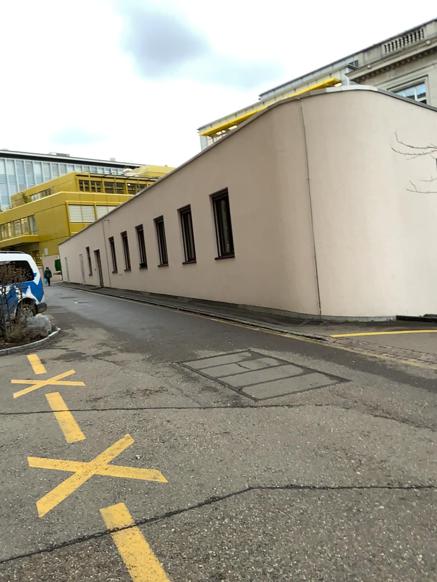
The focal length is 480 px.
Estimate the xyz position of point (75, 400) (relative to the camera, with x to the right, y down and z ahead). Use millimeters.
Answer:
(-1456, 1183, 4945)

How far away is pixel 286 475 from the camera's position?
309 centimetres

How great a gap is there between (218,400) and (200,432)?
0.83m

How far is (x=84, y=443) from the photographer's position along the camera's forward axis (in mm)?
3797

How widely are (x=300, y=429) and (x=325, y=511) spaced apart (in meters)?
1.22

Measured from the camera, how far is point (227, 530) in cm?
252

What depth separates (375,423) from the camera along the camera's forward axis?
388 cm

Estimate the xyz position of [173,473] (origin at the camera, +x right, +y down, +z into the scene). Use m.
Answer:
(-0.30, 1.26, 3.22)

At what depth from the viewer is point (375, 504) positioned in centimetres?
269

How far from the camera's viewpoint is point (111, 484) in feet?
9.92

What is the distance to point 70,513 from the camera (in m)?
2.76

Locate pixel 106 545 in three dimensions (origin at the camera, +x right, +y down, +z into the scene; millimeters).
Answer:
(-567, 1341, 2480)

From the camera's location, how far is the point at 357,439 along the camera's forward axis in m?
3.59

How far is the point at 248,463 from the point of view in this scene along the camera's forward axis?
3295 millimetres
